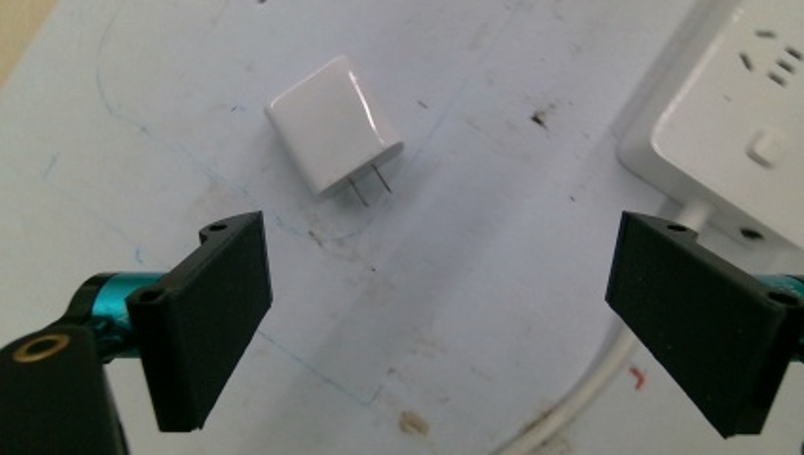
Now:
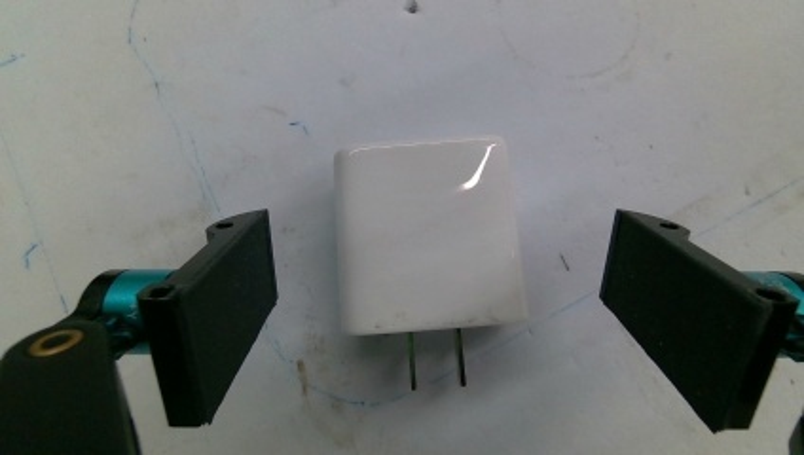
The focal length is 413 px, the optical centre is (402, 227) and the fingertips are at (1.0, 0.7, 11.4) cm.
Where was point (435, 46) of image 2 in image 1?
[287, 17]
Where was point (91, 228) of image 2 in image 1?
[161, 225]
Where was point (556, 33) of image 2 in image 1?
out of view
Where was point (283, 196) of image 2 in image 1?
[252, 152]
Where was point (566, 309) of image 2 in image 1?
[436, 130]
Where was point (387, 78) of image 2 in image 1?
[271, 52]
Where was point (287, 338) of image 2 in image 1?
[296, 223]
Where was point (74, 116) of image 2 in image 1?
[111, 172]
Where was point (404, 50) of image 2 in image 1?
[271, 29]
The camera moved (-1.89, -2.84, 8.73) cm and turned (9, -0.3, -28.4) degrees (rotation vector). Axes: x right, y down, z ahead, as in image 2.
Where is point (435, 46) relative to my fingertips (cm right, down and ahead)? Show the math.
Same point in image 1: (287, 17)
Lens distortion: small
Without the rotation = (287, 17) rotated by (-9, 0.3, 28.4) degrees = (388, 65)
Disparity in x = 388 − 435 = -47 px
Pixels from centre = 388 − 402 = -14 px
Depth = (focal length × move right − pixels from centre × move ahead) ÷ disparity = (413 × (-1.89) − (-14) × 8.73) ÷ (-47) = (-780.57 − (-122.22)) ÷ (-47) = -658.35 ÷ (-47) = 14.0 cm
Right of the camera = (x − centre x) × depth ÷ focal length = (435 − 402) × 14.0 ÷ 413 = 1.1 cm
Down from the camera = (y − centre y) × depth ÷ focal length = (46 − 227) × 14.0 ÷ 413 = -6.1 cm
Offset = (right, down, depth) − fingertips = (1.1, -6.1, 14.0) − (1.0, 0.7, 11.4) = (0.1, -6.8, 2.6) cm
Would the fingertips close on that exact spot? no
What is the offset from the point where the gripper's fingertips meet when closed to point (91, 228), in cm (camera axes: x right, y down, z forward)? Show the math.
Same point in image 1: (161, 225)
Lens distortion: small
Without the rotation = (161, 225) rotated by (-9, 0.3, 28.4) degrees = (180, 174)
Disparity in x = 180 − 91 = 89 px
Pixels from centre = 180 − 402 = -222 px
Depth = (focal length × move right − pixels from centre × move ahead) ÷ disparity = (413 × (-1.89) − (-222) × 8.73) ÷ 89 = (-780.57 − (-1938.06)) ÷ 89 = 1157.49 ÷ 89 = 13.0 cm
Right of the camera = (x − centre x) × depth ÷ focal length = (91 − 402) × 13.0 ÷ 413 = -9.8 cm
Down from the camera = (y − centre y) × depth ÷ focal length = (228 − 227) × 13.0 ÷ 413 = 0.0 cm
Offset = (right, down, depth) − fingertips = (-9.8, 0.0, 13.0) − (1.0, 0.7, 11.4) = (-10.8, -0.7, 1.6) cm
Would the fingertips close on that exact spot? no
